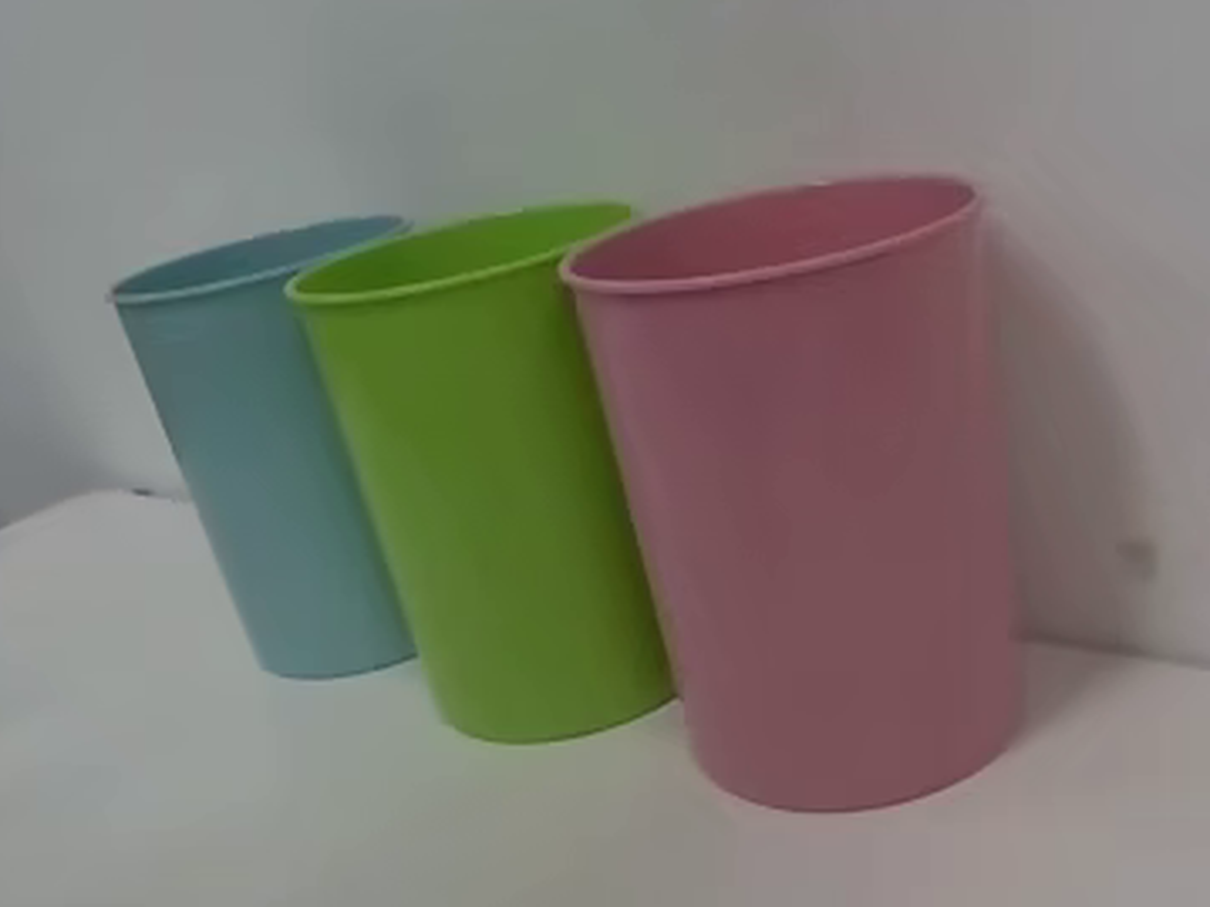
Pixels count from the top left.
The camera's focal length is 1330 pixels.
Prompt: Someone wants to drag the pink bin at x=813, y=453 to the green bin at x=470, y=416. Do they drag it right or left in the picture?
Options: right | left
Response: left

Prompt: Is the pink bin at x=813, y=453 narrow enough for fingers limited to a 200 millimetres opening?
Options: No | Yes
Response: Yes

